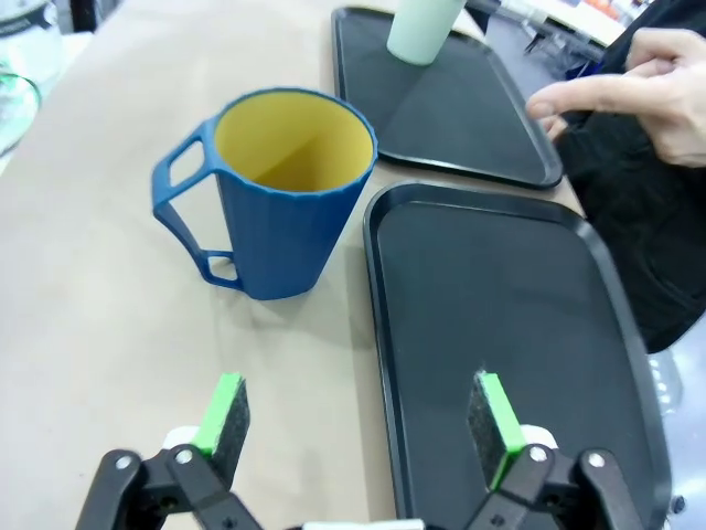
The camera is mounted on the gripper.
nearer the camera, the mug @ (280, 199) or the surface at (31, 324): The mug @ (280, 199)
Euclidean distance the surface at (466, 86) to the surface at (166, 288): 42.7 cm
estimated depth of the surface at (466, 86): 46.3 cm
the mug @ (280, 199) → the surface at (31, 324) length: 20.6 cm
